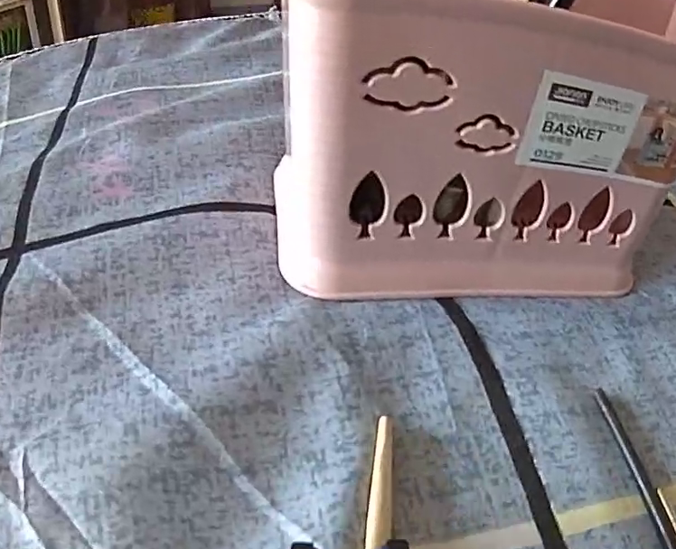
The spot at pixel 455,143 vs the spot at pixel 89,72: is the first one nearer the camera? Yes or no? Yes
From the camera, how far is the spot at pixel 502,127, in centimetres? Roughly is fine. Just the number. 16
Which of these two is further from the camera: the spot at pixel 648,380, the spot at pixel 659,463? spot at pixel 648,380
Is the spot at pixel 33,498 in excess of 19 cm from the lens? Yes or no? No
Tell me the distance between the camera and the spot at pixel 250,493. Measure in centimetres. Roughly is fine. Just the number. 13
How far off is the spot at pixel 648,380 from the spot at pixel 502,127, in centimetres? Roughly is fine. Just the number. 10
